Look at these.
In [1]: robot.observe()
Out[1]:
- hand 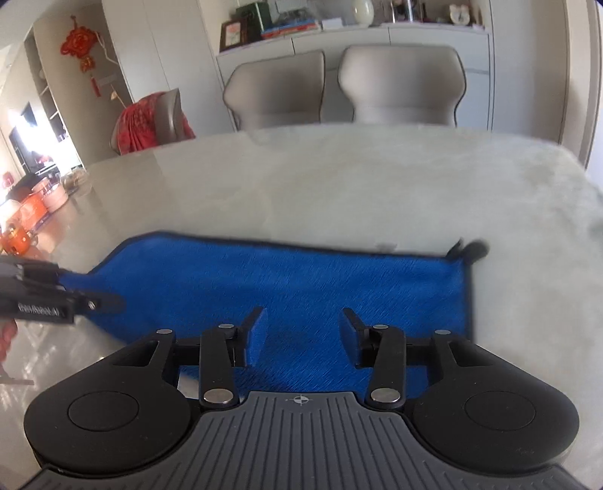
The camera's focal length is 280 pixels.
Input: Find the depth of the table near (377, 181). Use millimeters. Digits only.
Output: 330
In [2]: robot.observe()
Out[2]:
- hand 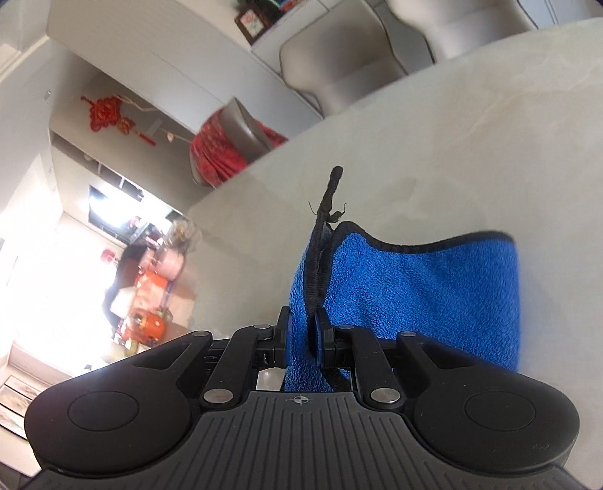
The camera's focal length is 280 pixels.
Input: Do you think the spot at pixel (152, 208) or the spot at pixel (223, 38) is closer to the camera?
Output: spot at pixel (223, 38)
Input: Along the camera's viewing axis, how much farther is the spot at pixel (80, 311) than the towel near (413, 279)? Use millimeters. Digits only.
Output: 3489
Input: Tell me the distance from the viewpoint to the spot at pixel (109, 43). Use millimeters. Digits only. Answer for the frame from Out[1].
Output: 1183
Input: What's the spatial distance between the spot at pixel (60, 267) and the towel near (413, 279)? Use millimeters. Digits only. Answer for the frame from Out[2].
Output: 5517
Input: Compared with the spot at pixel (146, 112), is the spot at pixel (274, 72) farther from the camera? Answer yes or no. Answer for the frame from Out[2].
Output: no
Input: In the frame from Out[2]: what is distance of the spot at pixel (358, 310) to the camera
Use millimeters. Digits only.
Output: 220
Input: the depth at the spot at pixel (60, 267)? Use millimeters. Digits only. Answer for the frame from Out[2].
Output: 3616
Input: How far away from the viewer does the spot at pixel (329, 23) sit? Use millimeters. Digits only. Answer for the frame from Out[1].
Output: 1042
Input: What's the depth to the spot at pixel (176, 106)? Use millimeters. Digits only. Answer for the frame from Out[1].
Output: 976
